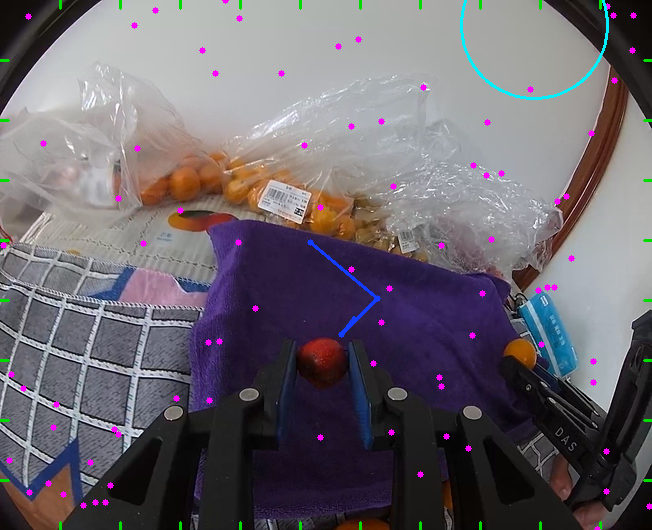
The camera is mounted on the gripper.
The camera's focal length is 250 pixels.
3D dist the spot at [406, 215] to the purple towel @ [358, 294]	12.2 cm.
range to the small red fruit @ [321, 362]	11.0 cm.
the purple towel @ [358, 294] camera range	23.6 cm.
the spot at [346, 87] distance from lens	20.7 cm.
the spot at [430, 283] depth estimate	27.2 cm.
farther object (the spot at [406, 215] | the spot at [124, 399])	The spot at [406, 215].
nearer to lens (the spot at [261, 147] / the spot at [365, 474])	The spot at [365, 474].
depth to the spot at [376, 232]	28.3 cm.
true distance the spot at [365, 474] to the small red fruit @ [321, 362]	9.0 cm.
